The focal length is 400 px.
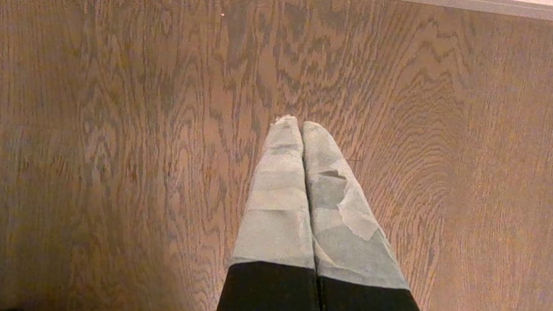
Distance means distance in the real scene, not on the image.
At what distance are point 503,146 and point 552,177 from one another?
8.7 centimetres

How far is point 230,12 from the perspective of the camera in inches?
20.11

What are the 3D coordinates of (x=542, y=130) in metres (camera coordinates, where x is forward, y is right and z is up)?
(0.564, 0.369, 0.034)

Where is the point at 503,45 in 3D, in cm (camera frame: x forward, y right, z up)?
(54.2, 30.4, 14.8)

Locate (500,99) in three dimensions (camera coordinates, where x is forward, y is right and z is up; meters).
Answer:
(0.553, 0.305, 0.077)

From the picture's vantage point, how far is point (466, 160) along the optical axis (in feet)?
1.842

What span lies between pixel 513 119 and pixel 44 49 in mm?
635

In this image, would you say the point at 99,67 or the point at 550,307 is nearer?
the point at 99,67

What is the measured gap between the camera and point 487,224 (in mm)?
577

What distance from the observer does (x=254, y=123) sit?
0.531 metres

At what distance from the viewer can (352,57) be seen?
52.9cm

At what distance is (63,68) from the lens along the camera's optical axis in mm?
505

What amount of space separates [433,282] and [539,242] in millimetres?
165

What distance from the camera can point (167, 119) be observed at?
52.3cm

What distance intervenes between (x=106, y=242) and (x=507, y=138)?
0.571 meters

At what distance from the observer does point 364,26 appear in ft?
1.722

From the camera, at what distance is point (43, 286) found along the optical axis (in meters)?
0.540

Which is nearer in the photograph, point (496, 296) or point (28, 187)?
point (28, 187)

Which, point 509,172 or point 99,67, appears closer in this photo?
point 99,67

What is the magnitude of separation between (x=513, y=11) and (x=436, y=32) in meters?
0.099

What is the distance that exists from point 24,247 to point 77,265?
7.5 cm
